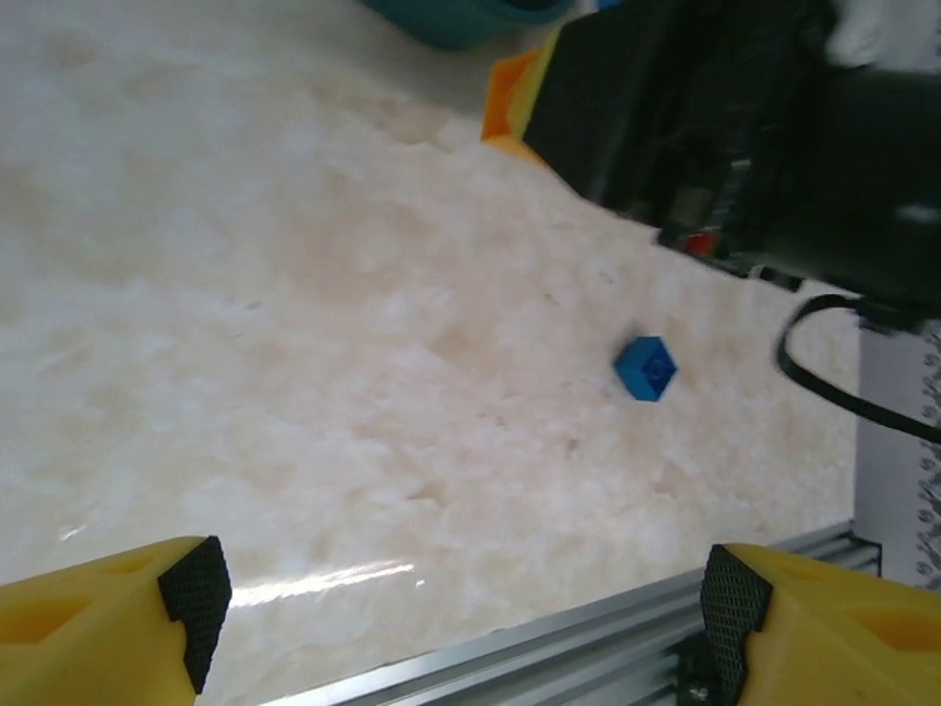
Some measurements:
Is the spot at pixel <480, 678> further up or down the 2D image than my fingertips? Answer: down
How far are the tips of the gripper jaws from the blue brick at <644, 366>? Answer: 0.307m
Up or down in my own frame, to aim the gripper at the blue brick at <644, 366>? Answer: down
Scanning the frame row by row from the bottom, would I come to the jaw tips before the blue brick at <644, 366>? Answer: yes
